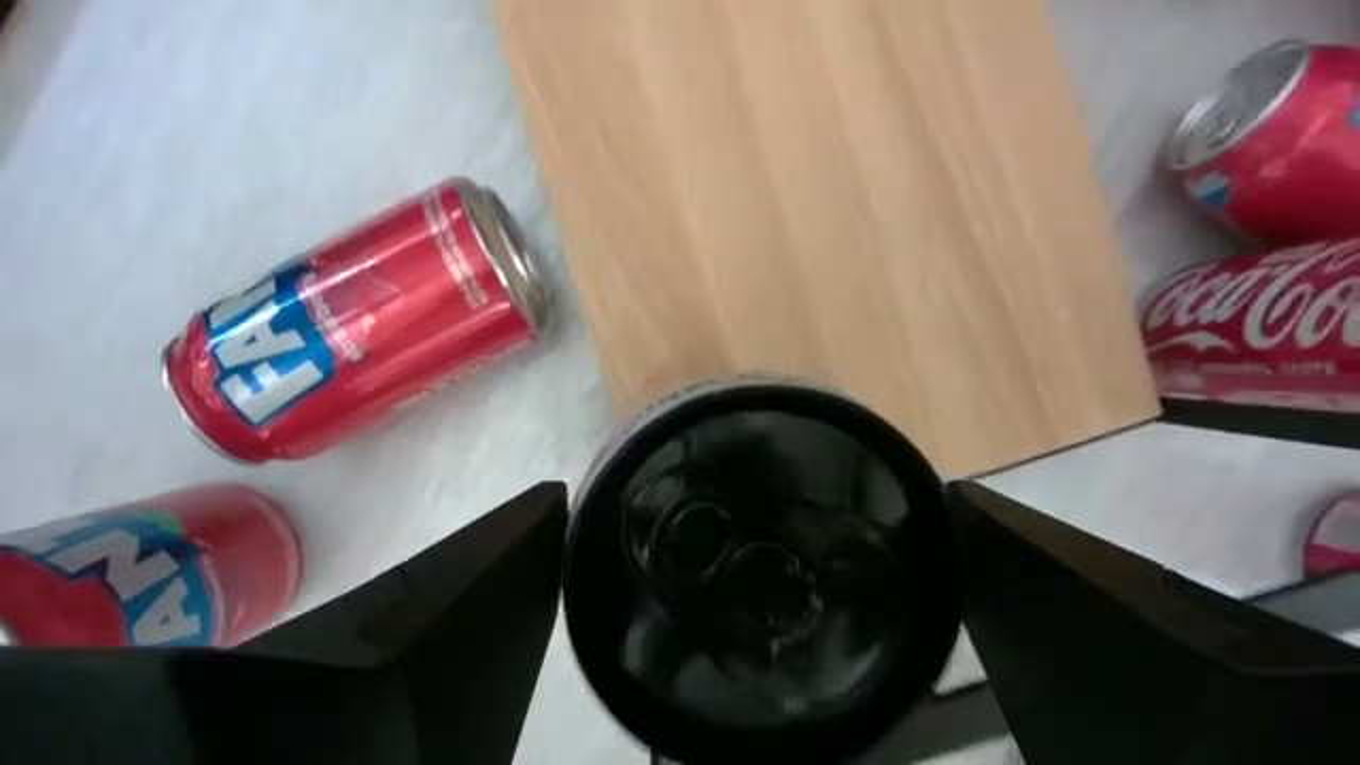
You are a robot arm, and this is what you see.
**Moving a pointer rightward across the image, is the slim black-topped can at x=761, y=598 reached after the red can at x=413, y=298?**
yes

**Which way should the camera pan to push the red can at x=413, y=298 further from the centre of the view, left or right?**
right

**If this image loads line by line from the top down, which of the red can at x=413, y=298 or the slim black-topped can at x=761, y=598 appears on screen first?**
the red can

